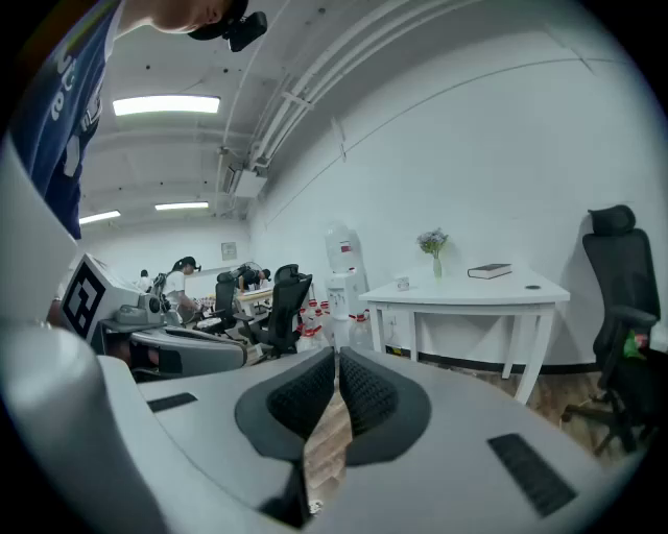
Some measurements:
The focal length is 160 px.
**what depth is point [466, 346] at
Use a full sentence.**
Point [466, 346] sits 0.99 m from the camera.

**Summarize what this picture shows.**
A wide-angle view from a gripper shows a white-walled workspace with a white table, black office chairs, a water dispenser and people working in the background.

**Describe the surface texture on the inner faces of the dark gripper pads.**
The inner faces of the dark pads have a bumpy, grid-like texture.

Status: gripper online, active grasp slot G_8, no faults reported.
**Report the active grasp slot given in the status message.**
G_8

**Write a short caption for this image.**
A gripper's fisheye view of a bright, white-walled workspace.

